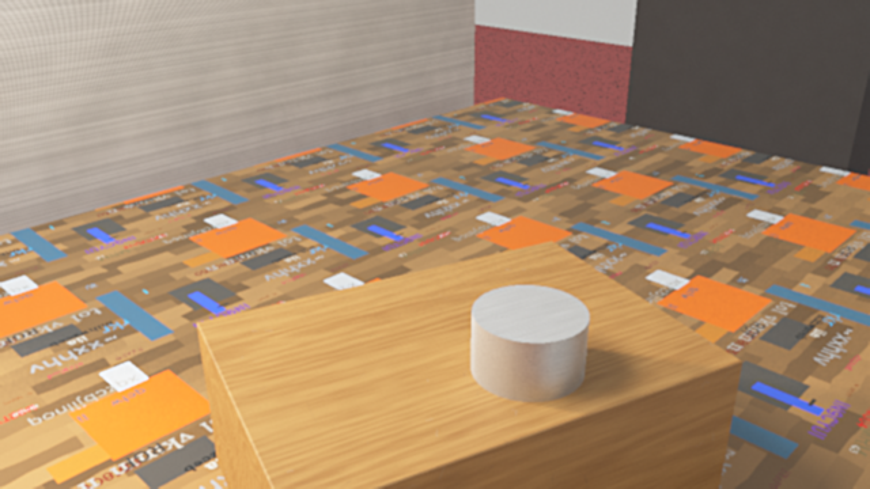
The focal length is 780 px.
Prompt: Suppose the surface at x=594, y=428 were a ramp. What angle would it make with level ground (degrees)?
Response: 90

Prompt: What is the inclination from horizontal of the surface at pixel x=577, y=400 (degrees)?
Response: 1

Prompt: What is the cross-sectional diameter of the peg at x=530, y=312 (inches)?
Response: 1.7

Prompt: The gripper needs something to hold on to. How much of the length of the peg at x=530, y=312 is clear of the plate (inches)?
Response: 1.0

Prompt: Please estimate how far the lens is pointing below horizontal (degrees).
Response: 24

